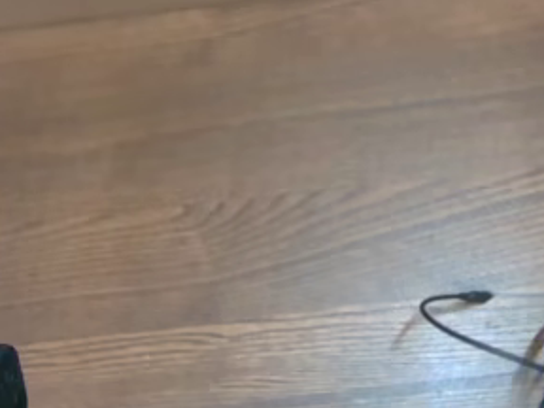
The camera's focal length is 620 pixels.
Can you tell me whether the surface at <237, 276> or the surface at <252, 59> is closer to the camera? surface at <237, 276>
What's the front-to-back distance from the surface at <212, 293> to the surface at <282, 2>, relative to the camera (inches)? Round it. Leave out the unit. 5
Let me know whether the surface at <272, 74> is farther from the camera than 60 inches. Nope
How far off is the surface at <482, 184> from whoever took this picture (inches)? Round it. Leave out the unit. 24
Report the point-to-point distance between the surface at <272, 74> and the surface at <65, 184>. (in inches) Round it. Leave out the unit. 10
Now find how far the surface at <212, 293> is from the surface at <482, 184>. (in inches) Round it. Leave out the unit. 11
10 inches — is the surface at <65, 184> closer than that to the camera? Nope
